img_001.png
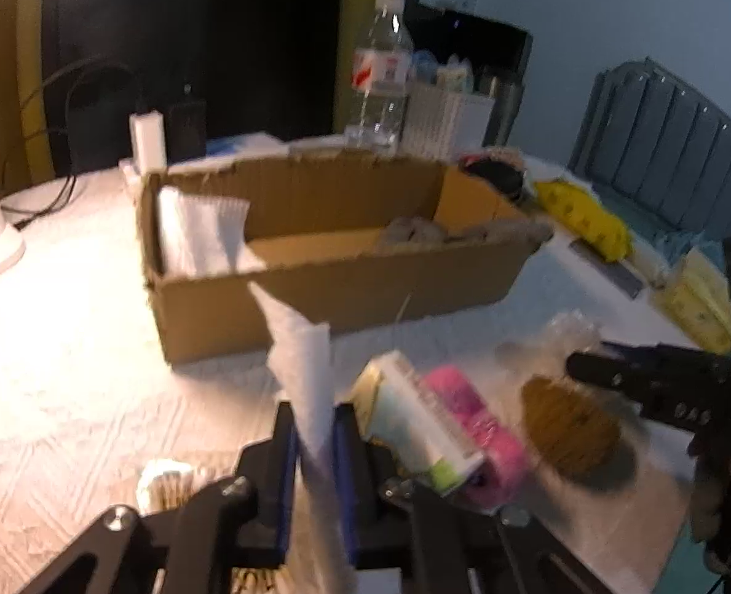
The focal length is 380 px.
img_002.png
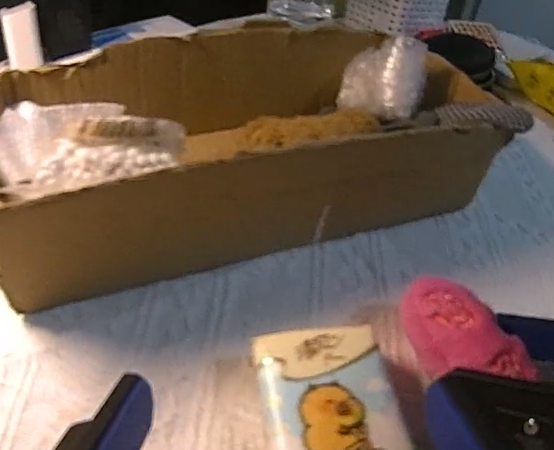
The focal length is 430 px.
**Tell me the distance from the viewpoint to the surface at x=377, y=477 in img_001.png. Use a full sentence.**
The camera is separated from the surface at x=377, y=477 in img_001.png by 0.084 m.

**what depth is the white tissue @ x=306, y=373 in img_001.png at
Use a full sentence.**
From the lens, the white tissue @ x=306, y=373 in img_001.png is about 0.110 m away.

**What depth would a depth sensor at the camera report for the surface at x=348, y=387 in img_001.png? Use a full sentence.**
The camera sees the surface at x=348, y=387 in img_001.png at a depth of 0.207 m.

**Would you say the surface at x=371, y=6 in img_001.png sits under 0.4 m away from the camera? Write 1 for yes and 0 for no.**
0

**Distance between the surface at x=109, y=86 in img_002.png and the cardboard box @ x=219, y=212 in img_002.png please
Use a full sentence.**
As the crow flies, the surface at x=109, y=86 in img_002.png to the cardboard box @ x=219, y=212 in img_002.png is 0.125 m.

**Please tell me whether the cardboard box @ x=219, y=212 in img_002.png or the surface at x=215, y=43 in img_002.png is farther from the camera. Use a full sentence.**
When the cardboard box @ x=219, y=212 in img_002.png and the surface at x=215, y=43 in img_002.png are compared by camera distance, the farther is the surface at x=215, y=43 in img_002.png.

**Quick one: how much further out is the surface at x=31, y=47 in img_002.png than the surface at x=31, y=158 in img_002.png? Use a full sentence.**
The depth offset of the surface at x=31, y=47 in img_002.png relative to the surface at x=31, y=158 in img_002.png is 0.103 m.

